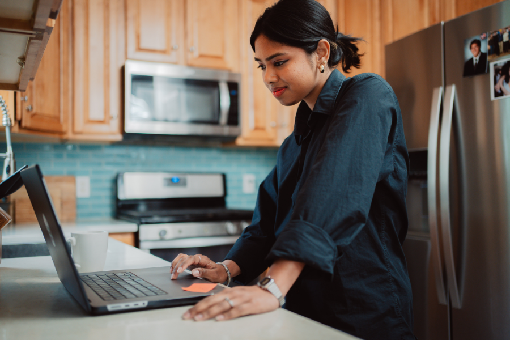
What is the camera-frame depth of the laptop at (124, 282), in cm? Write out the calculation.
Edges: (20, 171), (208, 295)
Actual size across the line of sight ≈ 37.5 cm
Size in the image = √((208 − 20)² + (295 − 171)²) = 225 px
Focal length ≈ 410 px
Distance from the camera = focal length × actual size ÷ size in the image = 410 × 37.5 ÷ 225 = 68.3 cm
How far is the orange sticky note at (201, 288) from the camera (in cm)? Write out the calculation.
Edges: (181, 287), (214, 287)
Actual size across the line of sight ≈ 5.9 cm
Size in the image = 214 − 181 = 33 px
Distance from the camera = focal length × actual size ÷ size in the image = 410 × 5.9 ÷ 33 = 73.3 cm
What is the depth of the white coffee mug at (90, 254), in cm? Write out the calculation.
Edges: (87, 231), (87, 272)
Actual size across the line of sight ≈ 9.1 cm
Size in the image = 272 − 231 = 41 px
Distance from the camera = focal length × actual size ÷ size in the image = 410 × 9.1 ÷ 41 = 91.0 cm
